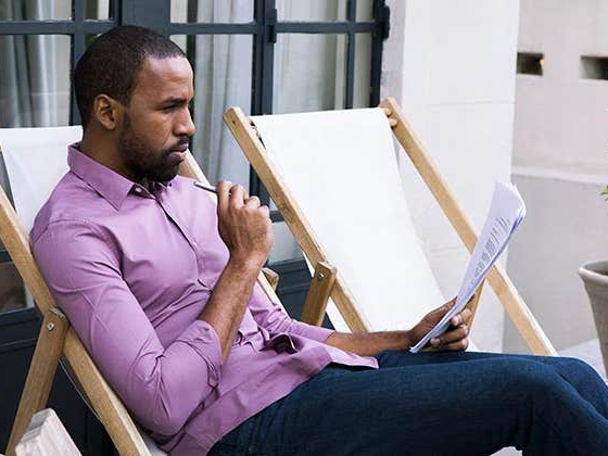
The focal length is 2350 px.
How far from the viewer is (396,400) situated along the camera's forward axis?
4.43 meters

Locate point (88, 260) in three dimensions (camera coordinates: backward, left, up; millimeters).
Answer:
(-4464, 409, -61)

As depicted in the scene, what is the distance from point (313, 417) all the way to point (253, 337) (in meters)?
0.46

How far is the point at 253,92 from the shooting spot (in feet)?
24.6

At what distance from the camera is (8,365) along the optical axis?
6.25 metres

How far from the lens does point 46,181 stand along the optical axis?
5.34 metres

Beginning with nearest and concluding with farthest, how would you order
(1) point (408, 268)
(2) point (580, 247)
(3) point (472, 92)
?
(1) point (408, 268)
(3) point (472, 92)
(2) point (580, 247)

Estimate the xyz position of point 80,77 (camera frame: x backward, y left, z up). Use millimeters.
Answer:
(-4854, 461, 310)

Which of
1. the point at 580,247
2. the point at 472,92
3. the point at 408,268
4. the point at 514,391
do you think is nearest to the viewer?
the point at 514,391

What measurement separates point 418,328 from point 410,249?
167 cm

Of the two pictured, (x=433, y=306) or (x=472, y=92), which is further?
(x=472, y=92)

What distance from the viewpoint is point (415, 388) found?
4440 mm

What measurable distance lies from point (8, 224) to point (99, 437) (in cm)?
201

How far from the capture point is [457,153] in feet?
28.1

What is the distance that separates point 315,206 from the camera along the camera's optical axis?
642 centimetres

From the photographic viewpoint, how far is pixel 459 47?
8447 mm

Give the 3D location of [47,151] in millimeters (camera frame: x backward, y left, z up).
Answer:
(-5437, 594, 177)

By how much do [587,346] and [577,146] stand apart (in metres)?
3.77

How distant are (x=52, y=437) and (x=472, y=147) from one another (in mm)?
5687

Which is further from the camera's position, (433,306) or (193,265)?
(433,306)

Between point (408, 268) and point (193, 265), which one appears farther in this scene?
point (408, 268)

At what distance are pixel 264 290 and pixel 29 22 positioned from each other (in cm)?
112

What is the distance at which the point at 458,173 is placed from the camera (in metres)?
8.58
